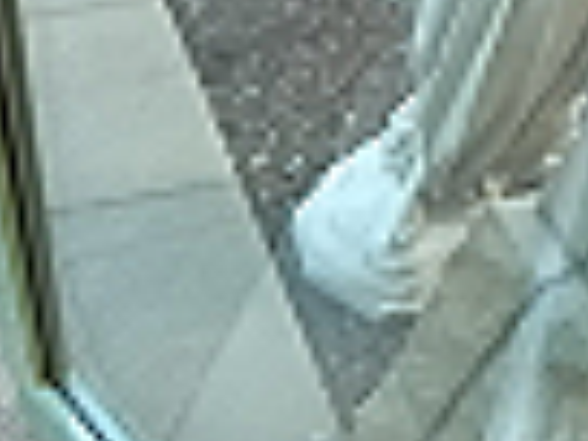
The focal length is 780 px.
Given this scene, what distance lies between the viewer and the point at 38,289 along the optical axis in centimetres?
86.9

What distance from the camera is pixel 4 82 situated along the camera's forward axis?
0.717m

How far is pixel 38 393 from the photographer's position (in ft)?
3.562

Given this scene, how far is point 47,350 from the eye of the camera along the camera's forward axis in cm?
101.5

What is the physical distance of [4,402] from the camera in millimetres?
1309
